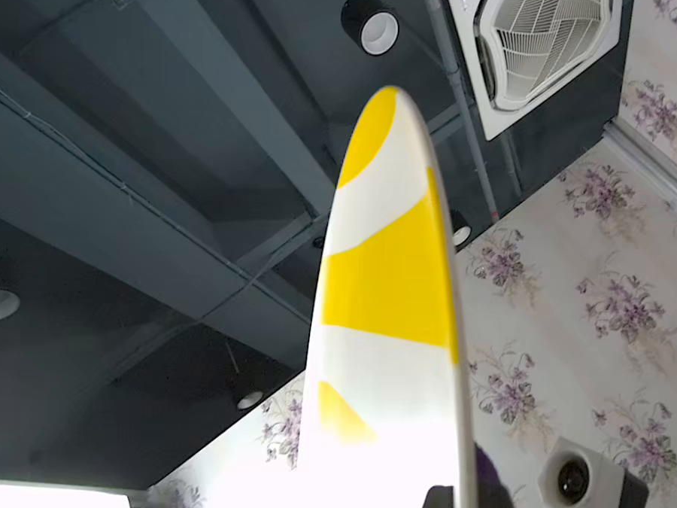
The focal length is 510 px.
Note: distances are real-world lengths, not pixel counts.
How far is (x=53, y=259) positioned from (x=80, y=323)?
429mm

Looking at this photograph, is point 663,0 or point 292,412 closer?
point 663,0

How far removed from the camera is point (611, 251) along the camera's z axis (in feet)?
2.636

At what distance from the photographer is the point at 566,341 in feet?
2.576

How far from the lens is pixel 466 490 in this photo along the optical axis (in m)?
0.082

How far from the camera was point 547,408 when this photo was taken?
0.762 metres

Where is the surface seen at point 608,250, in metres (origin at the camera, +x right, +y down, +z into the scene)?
(0.473, -0.005, 0.805)

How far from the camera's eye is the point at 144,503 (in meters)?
0.966

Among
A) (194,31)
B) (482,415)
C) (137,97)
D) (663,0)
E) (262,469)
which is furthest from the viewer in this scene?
(137,97)

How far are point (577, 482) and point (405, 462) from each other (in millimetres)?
150

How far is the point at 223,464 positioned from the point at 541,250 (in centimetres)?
64.9

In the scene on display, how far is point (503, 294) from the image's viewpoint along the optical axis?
2.803 ft

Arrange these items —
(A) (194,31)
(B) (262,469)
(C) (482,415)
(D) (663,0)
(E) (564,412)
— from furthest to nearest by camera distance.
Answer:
(A) (194,31), (B) (262,469), (C) (482,415), (E) (564,412), (D) (663,0)

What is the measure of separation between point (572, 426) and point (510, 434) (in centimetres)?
9.7

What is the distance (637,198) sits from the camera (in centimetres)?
81.5

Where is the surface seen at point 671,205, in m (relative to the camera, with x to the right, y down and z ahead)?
(0.587, -0.078, 0.784)

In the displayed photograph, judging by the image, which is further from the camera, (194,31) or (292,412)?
(194,31)

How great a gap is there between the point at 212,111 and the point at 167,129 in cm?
22.4

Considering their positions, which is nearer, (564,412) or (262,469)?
(564,412)

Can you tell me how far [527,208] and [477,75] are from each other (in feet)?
5.046

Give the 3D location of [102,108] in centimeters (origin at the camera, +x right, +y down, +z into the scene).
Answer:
(-100.3, -61.6, 254.4)

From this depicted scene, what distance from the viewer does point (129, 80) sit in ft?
8.178

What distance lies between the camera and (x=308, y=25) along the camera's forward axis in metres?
2.689
